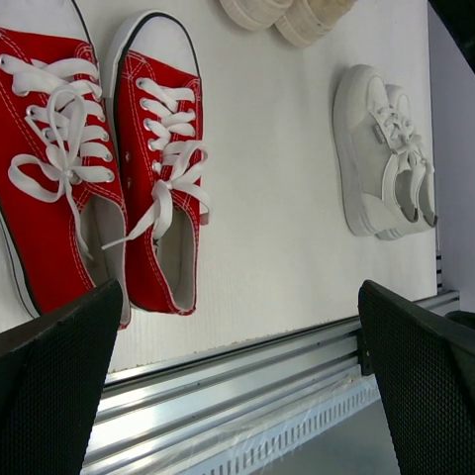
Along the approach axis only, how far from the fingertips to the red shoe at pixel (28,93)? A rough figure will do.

Roughly 14 cm.

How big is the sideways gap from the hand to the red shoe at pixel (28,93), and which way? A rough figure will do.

Roughly 13 cm to the left for the red shoe at pixel (28,93).

